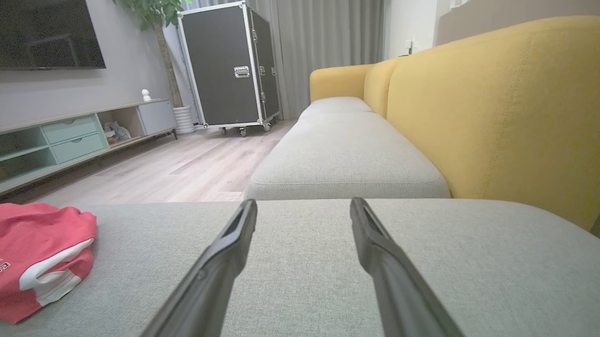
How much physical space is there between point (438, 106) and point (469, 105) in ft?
0.60

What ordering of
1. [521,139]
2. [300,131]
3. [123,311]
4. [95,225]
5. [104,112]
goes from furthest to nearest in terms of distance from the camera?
1. [104,112]
2. [300,131]
3. [521,139]
4. [95,225]
5. [123,311]

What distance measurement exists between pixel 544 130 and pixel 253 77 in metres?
2.44

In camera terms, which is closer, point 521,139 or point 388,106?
point 521,139

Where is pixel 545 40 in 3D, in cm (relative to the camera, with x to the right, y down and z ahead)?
(45.3, -27.2, 39.6)

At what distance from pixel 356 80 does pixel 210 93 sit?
5.281 ft

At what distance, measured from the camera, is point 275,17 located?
10.206 feet

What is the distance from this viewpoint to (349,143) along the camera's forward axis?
80.7 cm

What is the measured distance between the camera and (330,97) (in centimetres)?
262.6

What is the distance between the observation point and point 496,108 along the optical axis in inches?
18.29

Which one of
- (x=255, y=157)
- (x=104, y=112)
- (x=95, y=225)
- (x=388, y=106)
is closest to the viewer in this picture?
(x=95, y=225)

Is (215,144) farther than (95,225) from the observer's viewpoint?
Yes

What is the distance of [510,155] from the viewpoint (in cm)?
47.2

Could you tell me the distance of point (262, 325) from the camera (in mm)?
215

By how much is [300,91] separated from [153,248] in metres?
3.49

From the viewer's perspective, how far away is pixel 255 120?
2.61 metres

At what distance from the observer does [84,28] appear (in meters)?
2.00

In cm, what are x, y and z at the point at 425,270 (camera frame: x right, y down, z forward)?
(14.3, 9.5, 26.1)

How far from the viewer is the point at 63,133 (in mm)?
1663

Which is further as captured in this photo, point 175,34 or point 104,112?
point 175,34

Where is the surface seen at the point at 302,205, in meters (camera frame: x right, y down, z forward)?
(0.004, 0.033, 0.431)

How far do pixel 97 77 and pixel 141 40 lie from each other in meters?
0.86

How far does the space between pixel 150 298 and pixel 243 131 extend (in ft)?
8.61
